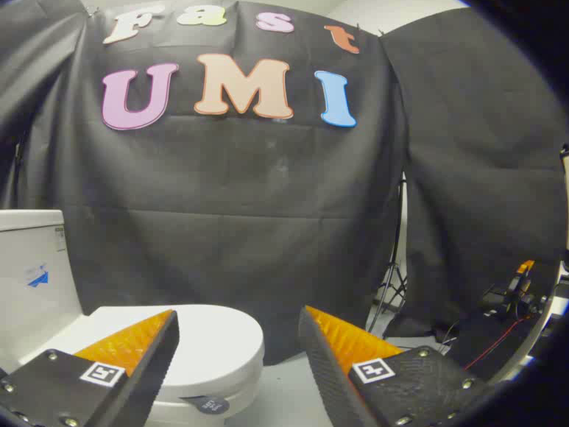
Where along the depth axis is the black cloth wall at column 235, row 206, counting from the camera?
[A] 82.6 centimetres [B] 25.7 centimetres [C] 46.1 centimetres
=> A
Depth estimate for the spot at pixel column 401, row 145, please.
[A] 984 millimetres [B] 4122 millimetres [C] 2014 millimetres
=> A
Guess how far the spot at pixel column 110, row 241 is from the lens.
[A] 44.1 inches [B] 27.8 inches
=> B
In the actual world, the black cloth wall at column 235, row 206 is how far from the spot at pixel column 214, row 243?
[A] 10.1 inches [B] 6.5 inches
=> B
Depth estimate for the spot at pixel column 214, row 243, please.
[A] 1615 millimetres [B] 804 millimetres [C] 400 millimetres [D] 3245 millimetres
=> B
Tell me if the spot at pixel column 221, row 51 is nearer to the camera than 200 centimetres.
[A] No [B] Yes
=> B
